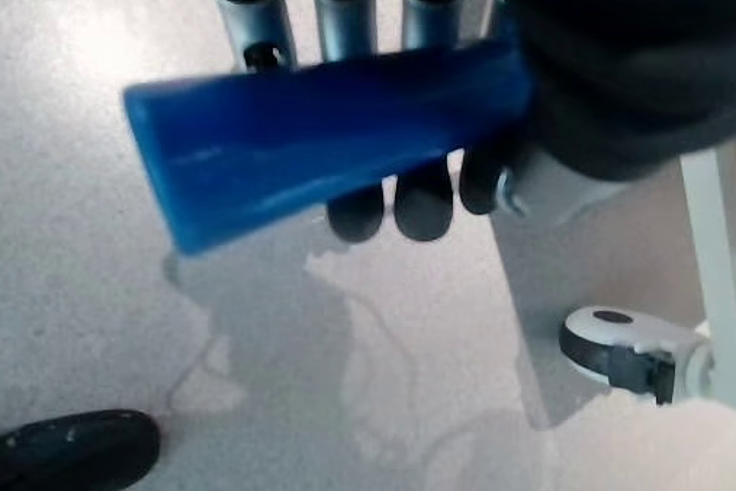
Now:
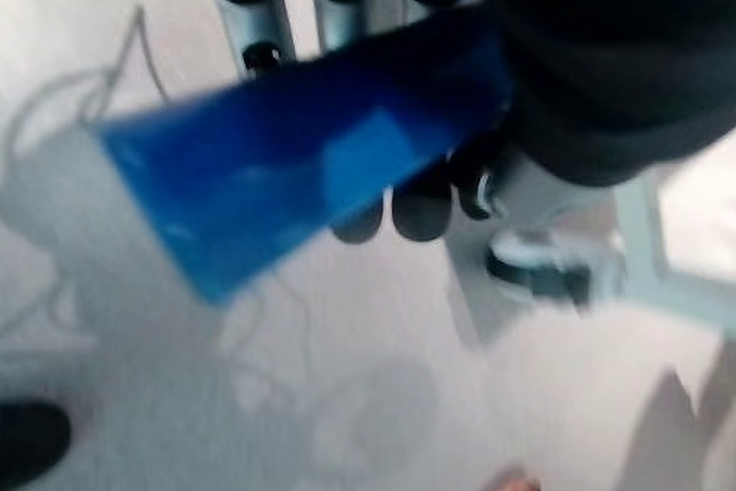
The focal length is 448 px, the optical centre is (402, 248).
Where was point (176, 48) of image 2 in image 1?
hidden
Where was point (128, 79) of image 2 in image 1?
hidden
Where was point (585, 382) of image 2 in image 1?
[670, 481]
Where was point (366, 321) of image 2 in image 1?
[434, 390]
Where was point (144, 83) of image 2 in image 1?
hidden
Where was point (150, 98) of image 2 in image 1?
hidden
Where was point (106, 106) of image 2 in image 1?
hidden
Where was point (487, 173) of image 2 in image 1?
on the gripper
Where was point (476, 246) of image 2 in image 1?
[550, 322]
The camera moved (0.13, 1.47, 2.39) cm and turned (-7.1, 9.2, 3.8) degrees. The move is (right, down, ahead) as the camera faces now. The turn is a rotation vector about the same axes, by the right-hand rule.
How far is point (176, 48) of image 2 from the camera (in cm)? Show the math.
In image 1: hidden, so can't triangulate
Depth by eye ≈ 38.1 cm
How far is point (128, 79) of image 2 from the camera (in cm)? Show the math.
In image 1: hidden, so can't triangulate
Depth by eye ≈ 36.5 cm
